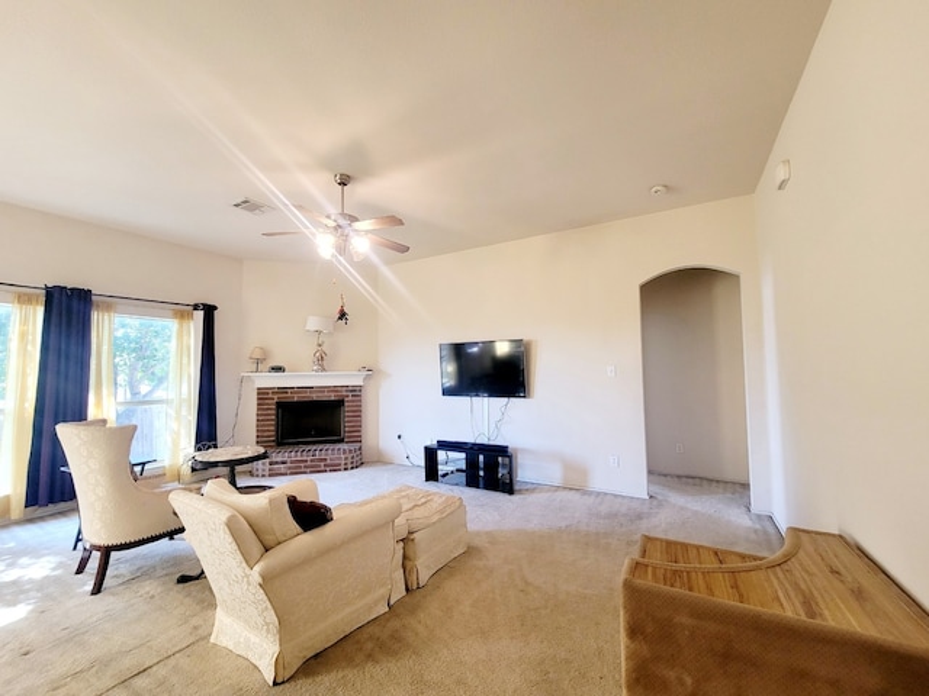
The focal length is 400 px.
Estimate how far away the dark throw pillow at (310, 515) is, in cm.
199.3
